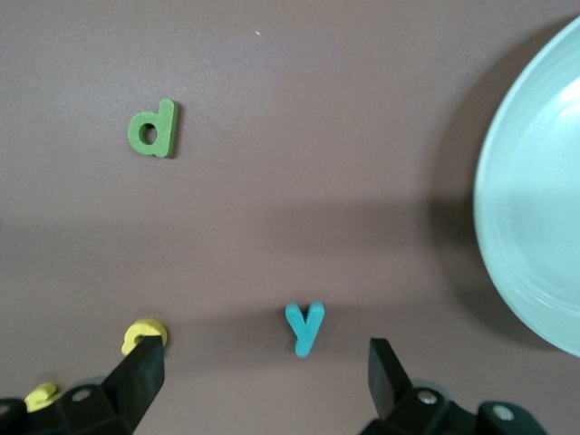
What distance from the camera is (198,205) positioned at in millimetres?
209

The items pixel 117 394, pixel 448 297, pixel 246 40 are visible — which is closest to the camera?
pixel 117 394

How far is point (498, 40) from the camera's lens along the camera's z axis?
7.44 inches

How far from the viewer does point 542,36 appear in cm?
18.8

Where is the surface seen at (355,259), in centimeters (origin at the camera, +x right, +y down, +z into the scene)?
(3.8, 2.5, 21.3)

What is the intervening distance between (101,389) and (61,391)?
16.9 centimetres

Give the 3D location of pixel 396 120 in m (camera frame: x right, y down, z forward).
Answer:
(0.059, -0.056, 0.198)

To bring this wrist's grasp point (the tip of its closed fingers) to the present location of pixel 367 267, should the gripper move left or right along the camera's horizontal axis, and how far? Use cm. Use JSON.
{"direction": "right", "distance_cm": 5.7}

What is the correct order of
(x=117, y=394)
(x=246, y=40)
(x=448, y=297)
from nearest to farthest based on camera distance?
(x=117, y=394) < (x=246, y=40) < (x=448, y=297)

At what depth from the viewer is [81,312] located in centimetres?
22.4

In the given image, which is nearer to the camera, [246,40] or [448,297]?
[246,40]

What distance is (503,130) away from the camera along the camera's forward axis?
17.9cm

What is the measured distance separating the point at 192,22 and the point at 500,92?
0.175 metres

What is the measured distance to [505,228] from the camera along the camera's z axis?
0.198 metres

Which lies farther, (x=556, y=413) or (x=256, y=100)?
(x=556, y=413)

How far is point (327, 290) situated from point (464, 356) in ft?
0.325

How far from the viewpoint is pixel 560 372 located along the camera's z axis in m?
0.224

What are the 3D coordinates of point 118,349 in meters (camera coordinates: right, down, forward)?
(-0.114, 0.086, 0.228)

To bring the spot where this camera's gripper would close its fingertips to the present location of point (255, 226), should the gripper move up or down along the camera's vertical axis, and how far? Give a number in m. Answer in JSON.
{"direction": "up", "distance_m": 0.055}

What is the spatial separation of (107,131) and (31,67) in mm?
54

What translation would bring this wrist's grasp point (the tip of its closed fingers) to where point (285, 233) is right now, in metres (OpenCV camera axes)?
(0.007, -0.051, 0.047)

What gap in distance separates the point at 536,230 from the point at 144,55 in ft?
0.802

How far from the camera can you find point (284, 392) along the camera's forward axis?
231 millimetres

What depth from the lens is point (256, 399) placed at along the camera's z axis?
0.233 meters

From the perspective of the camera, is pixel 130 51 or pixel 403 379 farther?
pixel 130 51

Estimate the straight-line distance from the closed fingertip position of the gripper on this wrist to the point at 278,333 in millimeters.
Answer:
61

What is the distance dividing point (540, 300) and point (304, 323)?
0.455 ft
